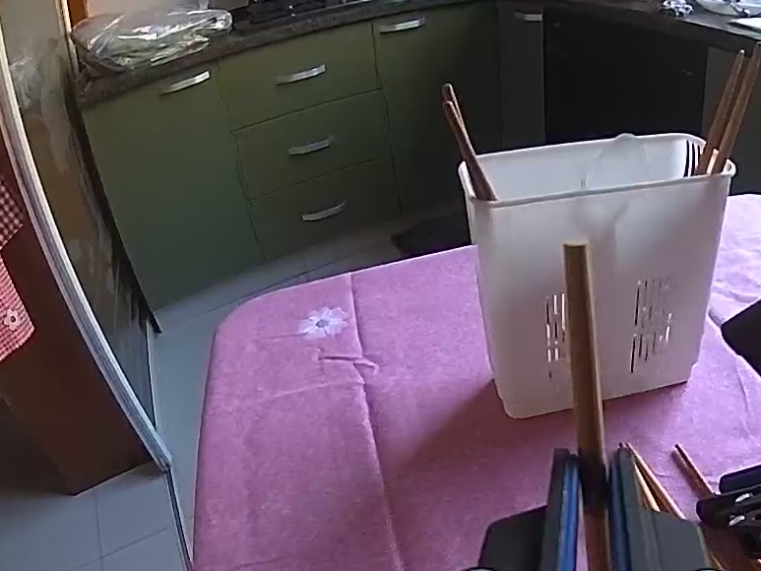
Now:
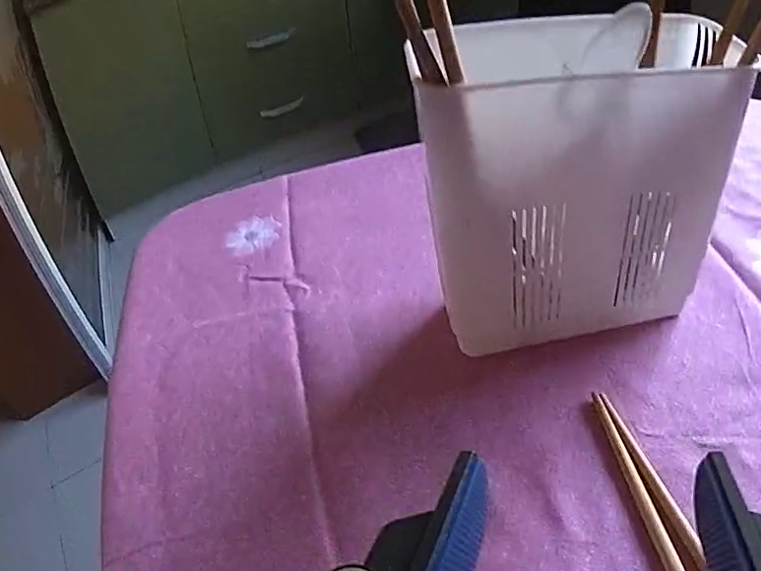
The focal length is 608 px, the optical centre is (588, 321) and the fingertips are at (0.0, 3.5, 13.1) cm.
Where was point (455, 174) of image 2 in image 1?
[501, 271]
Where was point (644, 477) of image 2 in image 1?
[665, 510]
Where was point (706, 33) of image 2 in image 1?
[692, 148]
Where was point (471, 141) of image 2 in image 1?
[513, 244]
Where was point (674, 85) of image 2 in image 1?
[663, 194]
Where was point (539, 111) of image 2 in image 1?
[562, 219]
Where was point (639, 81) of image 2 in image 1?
[635, 192]
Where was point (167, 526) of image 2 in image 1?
[257, 551]
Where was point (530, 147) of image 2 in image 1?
[557, 248]
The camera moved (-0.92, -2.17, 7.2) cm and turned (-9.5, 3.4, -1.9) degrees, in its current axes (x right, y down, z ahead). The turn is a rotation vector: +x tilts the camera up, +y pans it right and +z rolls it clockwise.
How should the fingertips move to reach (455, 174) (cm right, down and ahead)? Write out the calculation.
Match in image 1: (501, 271)
Lens distortion: too large to triangulate
Depth ≈ 22.8 cm
Right of the camera ≈ -5.2 cm
Down from the camera ≈ -5.7 cm
Offset = (right, down, depth) - fingertips = (-5.2, -5.7, 22.8) - (0.0, 3.5, 13.1) = (-5.2, -9.2, 9.7) cm
Between the fingers? no
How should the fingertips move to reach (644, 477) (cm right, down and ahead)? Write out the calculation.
Match in image 1: (665, 510)
Lens distortion: too large to triangulate
Depth ≈ 27.6 cm
Right of the camera ≈ 2.6 cm
Down from the camera ≈ 7.3 cm
Offset = (right, down, depth) - fingertips = (2.6, 7.3, 27.6) - (0.0, 3.5, 13.1) = (2.6, 3.8, 14.5) cm
Between the fingers? no
